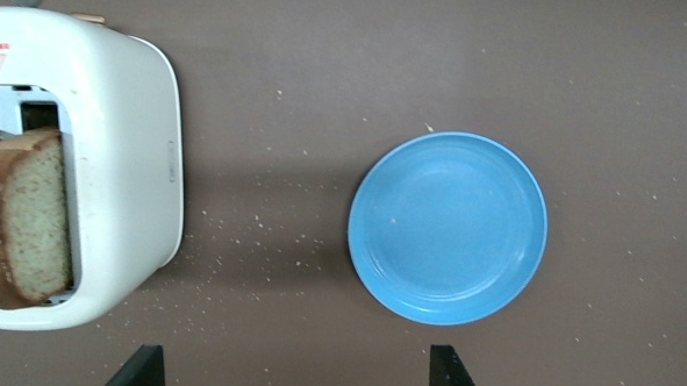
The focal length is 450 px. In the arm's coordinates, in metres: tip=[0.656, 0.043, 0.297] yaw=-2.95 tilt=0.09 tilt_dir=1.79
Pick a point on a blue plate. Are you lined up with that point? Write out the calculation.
Blue plate: at (448, 227)
Where the gripper would land: (316, 191)
Gap right in the image: about 0.135 m
Gap up in the image: about -0.038 m
Image right, in the arm's axes = (cos(yaw), sin(yaw)) = (cos(-2.95), sin(-2.95)) = (-0.982, -0.190)
Image up, in the arm's axes = (-sin(yaw), cos(yaw)) = (0.190, -0.982)
Move = gap right * image right + gap up * image up = 0.135 * (-0.982, -0.190) + (-0.038) * (0.190, -0.982) = (-0.140, 0.012) m
Goal = tip + move = (0.656, 0.043) + (-0.140, 0.012) = (0.516, 0.055) m
Distance to move = sqrt((-0.140)^2 + 0.012^2) = 0.141 m
Lined up (within 0.02 m)? 0.141 >= 0.02, so no
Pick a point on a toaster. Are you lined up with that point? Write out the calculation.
Toaster: at (127, 168)
Where the gripper would land: (316, 191)
Gap right in the image: about -0.131 m
Gap up in the image: about 0.048 m
Image right, in the arm's axes = (cos(yaw), sin(yaw)) = (cos(-2.95), sin(-2.95)) = (-0.982, -0.190)
Image up, in the arm's axes = (-sin(yaw), cos(yaw)) = (0.190, -0.982)
Move = gap right * image right + gap up * image up = -0.131 * (-0.982, -0.190) + 0.048 * (0.190, -0.982) = (0.138, -0.022) m
Goal = tip + move = (0.656, 0.043) + (0.138, -0.022) = (0.794, 0.021) m
Distance to move = sqrt(0.138^2 + (-0.022)^2) = 0.140 m
Lined up (within 0.02 m)? 0.140 >= 0.02, so no
